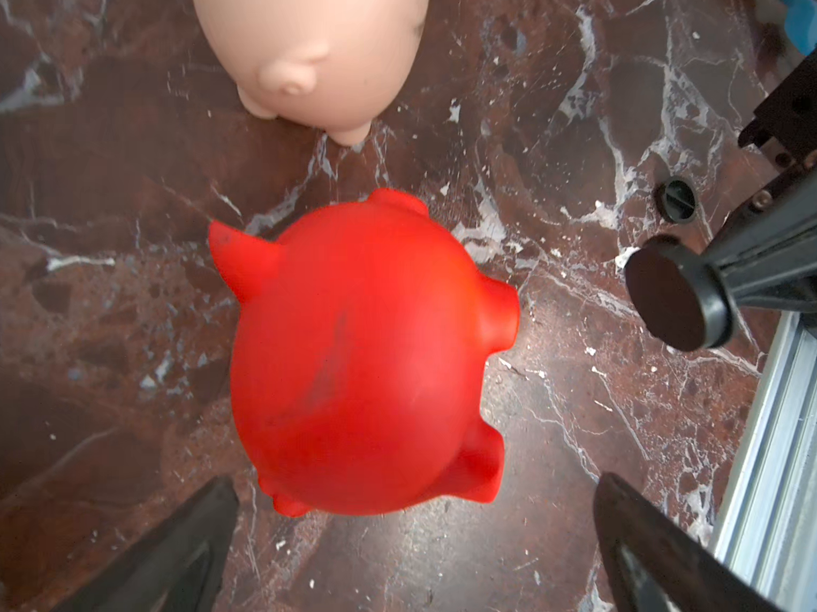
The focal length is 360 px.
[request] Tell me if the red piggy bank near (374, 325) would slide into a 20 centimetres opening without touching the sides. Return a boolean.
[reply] True
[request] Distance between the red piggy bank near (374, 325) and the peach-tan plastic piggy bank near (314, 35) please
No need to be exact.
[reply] 10 centimetres.
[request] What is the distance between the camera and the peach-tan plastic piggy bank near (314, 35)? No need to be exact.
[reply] 13 centimetres.
